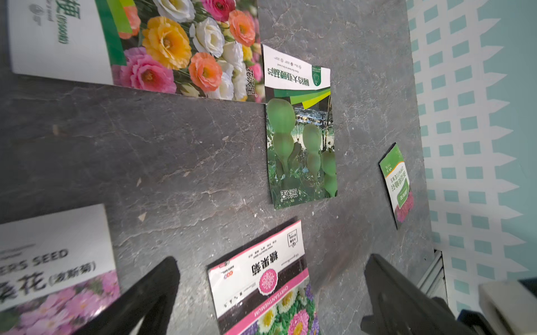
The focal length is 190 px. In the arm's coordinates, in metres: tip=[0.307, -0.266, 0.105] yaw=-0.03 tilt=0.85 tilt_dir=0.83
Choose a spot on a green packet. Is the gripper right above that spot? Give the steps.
Green packet: pixel (301, 149)
Spot straight below the gripper: (210, 235)
Gap right in the picture ≈ 0.112 m
Gap up in the picture ≈ 0.085 m
Picture right, in the arm's axes = (cos(yaw), sin(yaw)) = (cos(-0.03), sin(-0.03)) = (1.000, -0.030)
Picture up, in the arm's axes = (-sin(yaw), cos(yaw)) = (0.030, 1.000)
Move = gap right × picture right + gap up × picture up = 0.112 × (1.000, -0.030) + 0.085 × (0.030, 1.000) = (0.115, 0.082) m
Goal = tip + move = (0.307, -0.266) + (0.115, 0.082) = (0.422, -0.184) m
Distance to move = √(0.115² + 0.082²) = 0.141 m
Lined up (within 0.02 m)? 0.141 ≥ 0.02, so no
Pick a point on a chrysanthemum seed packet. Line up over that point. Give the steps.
Chrysanthemum seed packet: pixel (260, 283)
Spot straight below the gripper: (210, 235)
Gap right in the picture ≈ 0.055 m
Gap up in the picture ≈ -0.051 m
Picture right, in the arm's axes = (cos(yaw), sin(yaw)) = (cos(-0.03), sin(-0.03)) = (1.000, -0.030)
Picture up, in the arm's axes = (-sin(yaw), cos(yaw)) = (0.030, 1.000)
Move = gap right × picture right + gap up × picture up = 0.055 × (1.000, -0.030) + (-0.051) × (0.030, 1.000) = (0.053, -0.053) m
Goal = tip + move = (0.307, -0.266) + (0.053, -0.053) = (0.360, -0.319) m
Distance to move = √(0.053² + (-0.053)²) = 0.075 m
Lined up already (within 0.02 m)? 0.075 ≥ 0.02, so no
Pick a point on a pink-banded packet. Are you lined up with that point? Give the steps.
Pink-banded packet: pixel (58, 276)
Spot straight below the gripper: (210, 235)
Gap right in the picture ≈ -0.091 m
Gap up in the picture ≈ -0.010 m
Picture right, in the arm's axes = (cos(yaw), sin(yaw)) = (cos(-0.03), sin(-0.03)) = (1.000, -0.030)
Picture up, in the arm's axes = (-sin(yaw), cos(yaw)) = (0.030, 1.000)
Move = gap right × picture right + gap up × picture up = -0.091 × (1.000, -0.030) + (-0.010) × (0.030, 1.000) = (-0.091, -0.007) m
Goal = tip + move = (0.307, -0.266) + (-0.091, -0.007) = (0.216, -0.273) m
Distance to move = √((-0.091)² + (-0.007)²) = 0.091 m
Lined up (within 0.02 m)? 0.091 ≥ 0.02, so no
